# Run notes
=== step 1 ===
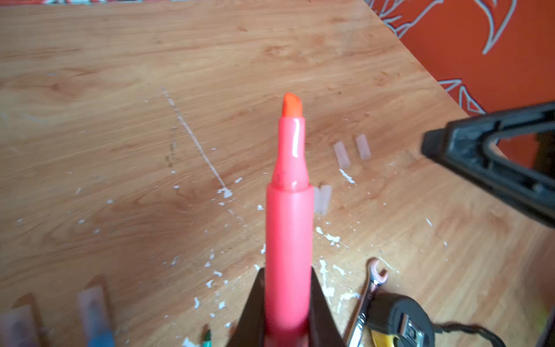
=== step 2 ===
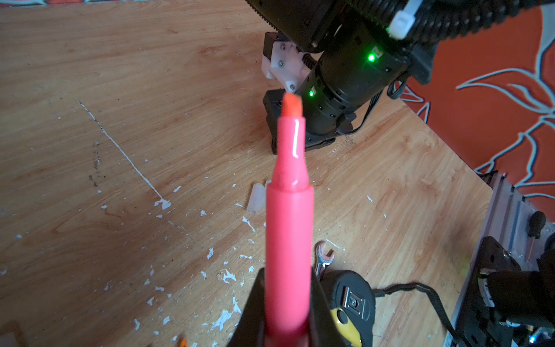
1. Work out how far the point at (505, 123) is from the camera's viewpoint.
About 438 millimetres
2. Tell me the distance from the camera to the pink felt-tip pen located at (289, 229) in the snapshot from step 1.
About 56 millimetres
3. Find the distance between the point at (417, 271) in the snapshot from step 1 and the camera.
About 257 millimetres
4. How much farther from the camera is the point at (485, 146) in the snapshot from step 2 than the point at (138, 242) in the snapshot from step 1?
281 millimetres
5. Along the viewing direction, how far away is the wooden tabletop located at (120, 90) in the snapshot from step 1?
About 263 millimetres
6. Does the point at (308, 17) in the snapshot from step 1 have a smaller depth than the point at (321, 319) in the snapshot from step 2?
No
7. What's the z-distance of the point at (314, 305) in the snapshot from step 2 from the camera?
About 72 millimetres
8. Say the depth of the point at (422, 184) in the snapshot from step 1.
About 321 millimetres
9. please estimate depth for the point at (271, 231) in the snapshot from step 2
About 59 millimetres
